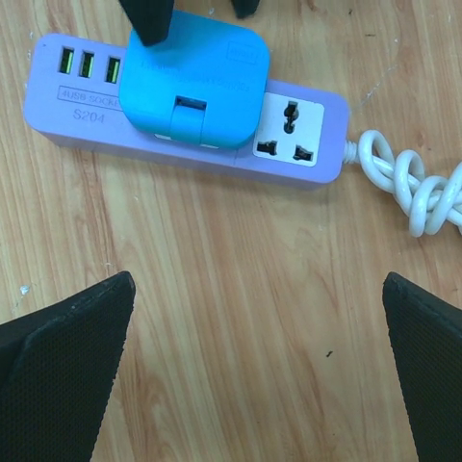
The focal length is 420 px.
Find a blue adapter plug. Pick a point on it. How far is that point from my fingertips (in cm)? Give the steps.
Where the fingertips would meet: pixel (256, 283), depth ≈ 14.9 cm
Blue adapter plug: pixel (193, 77), depth ≈ 19.1 cm
Forward = object depth − fingertip depth = 19.1 − 14.9 = 4.2 cm
Right of the fingertips ≈ -3.1 cm
Down from the fingertips ≈ -8.9 cm
Distance = √(forward² + right² + down²) = √(4.2² + (-3.1)² + (-8.9)²) = 10.3 cm
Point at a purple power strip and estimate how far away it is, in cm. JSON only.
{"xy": [74, 113], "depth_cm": 19.7}
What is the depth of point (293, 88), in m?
0.217
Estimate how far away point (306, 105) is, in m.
0.216
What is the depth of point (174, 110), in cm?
19.0
